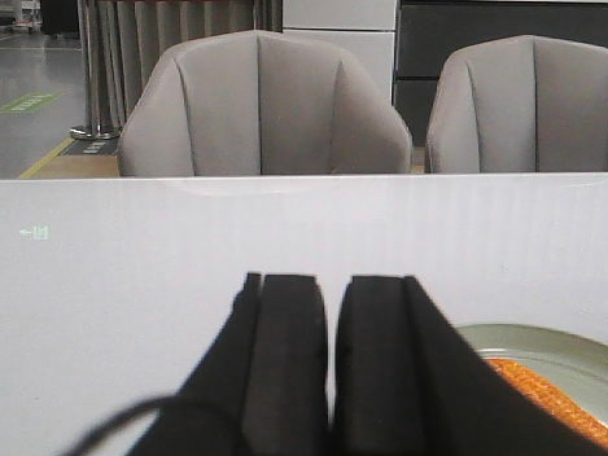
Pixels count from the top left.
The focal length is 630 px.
- what is distance of the spot at pixel [8, 285] to the camera
No need to be exact.
- 58 centimeters.
- Where along the depth axis is the spot at pixel [246, 446], counting from the camera? No need to be exact.
- 8 centimeters.
- Guess how far the spot at pixel [313, 242] is from the lens. No need to be exact.
- 67 centimeters.
- Find the real distance, not the image one, between the spot at pixel [313, 242] and the spot at pixel [8, 285]. No need to be exact.
- 28 centimeters.
- Please determine how far apart the spot at pixel [171, 444] and the spot at pixel [161, 152] are. No need to be exact.
- 99 centimeters.
- Has the spot at pixel [394, 194] got more than 200 centimeters of space between it and the camera? Write 1 for yes and 0 for no.
- 0
